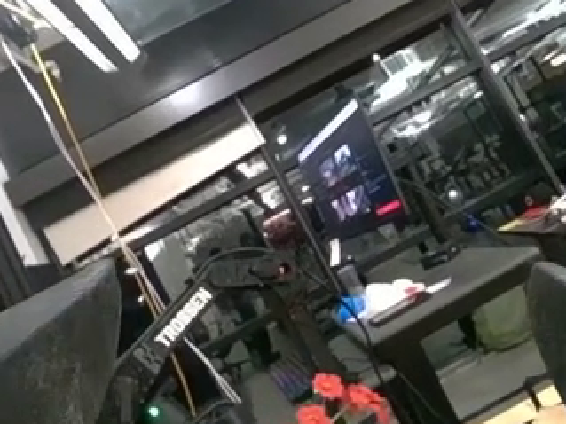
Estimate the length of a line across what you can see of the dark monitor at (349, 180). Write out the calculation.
Physical size ≈ 31.1 cm
Opposite edges: (327, 125), (370, 230)
Size in the image = √((370 − 327)² + (230 − 125)²) = 113 px
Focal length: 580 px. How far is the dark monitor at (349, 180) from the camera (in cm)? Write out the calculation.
Depth = focal length × physical size ÷ size in the image = 580 × 31.1 ÷ 113 = 159.6 cm
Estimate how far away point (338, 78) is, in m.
3.603
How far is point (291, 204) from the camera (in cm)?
355.5
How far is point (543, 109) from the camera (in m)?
3.605
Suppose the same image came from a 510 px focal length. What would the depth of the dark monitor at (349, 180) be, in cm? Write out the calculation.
Depth = focal length × physical size ÷ size in the image = 510 × 31.1 ÷ 113 = 140.4 cm
